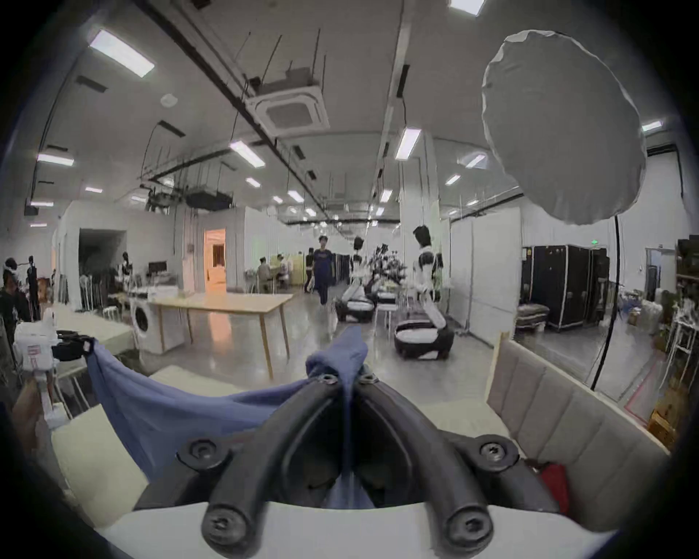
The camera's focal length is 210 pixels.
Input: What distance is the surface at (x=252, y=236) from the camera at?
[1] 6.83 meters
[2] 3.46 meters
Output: 1
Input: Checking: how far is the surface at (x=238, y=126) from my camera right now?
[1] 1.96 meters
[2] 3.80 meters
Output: 2
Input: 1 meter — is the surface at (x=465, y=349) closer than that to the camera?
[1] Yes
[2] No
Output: 2
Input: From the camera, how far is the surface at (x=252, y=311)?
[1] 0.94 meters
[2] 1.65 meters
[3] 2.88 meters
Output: 2
